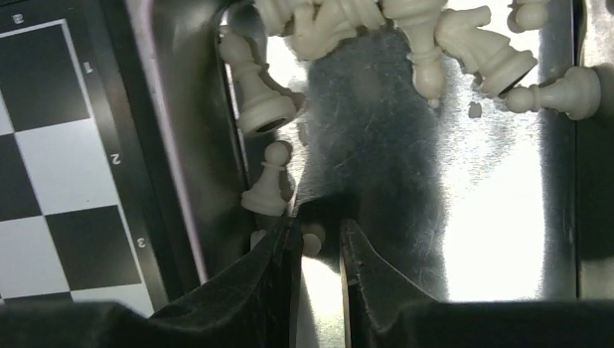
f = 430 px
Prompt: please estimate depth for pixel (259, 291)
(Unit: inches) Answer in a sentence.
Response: Looking through the camera, pixel (259, 291) is about 3.4 in away.

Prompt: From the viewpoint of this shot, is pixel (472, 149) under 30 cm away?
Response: yes

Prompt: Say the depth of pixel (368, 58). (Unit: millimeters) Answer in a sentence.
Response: Relative to the camera, pixel (368, 58) sits at a depth of 143 mm.

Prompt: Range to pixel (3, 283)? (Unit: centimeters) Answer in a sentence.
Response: From the lens, pixel (3, 283) is about 17.8 cm away.

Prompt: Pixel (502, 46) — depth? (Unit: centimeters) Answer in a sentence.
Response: From the lens, pixel (502, 46) is about 12.3 cm away.

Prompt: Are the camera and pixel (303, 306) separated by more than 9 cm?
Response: yes

